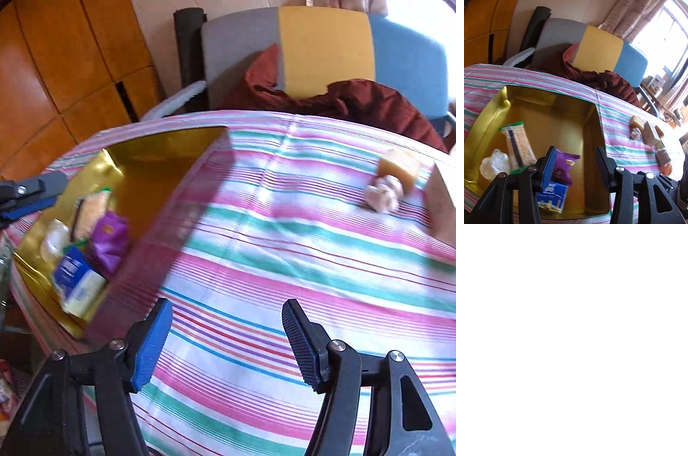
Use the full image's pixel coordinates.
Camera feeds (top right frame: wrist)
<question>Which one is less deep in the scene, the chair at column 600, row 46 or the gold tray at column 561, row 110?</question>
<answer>The gold tray is nearer the lens.</answer>
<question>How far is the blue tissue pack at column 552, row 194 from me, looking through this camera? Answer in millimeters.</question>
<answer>Maybe 126 millimeters.</answer>
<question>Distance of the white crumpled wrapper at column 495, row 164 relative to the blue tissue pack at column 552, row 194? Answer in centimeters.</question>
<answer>Just about 10.9 centimeters.</answer>
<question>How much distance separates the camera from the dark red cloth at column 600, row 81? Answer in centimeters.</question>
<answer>I'd estimate 67.5 centimeters.</answer>
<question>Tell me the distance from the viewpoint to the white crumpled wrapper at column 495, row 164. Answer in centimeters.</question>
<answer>It's roughly 12.4 centimeters from the lens.</answer>
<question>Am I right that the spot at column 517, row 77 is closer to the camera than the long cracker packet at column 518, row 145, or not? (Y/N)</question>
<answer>N.</answer>
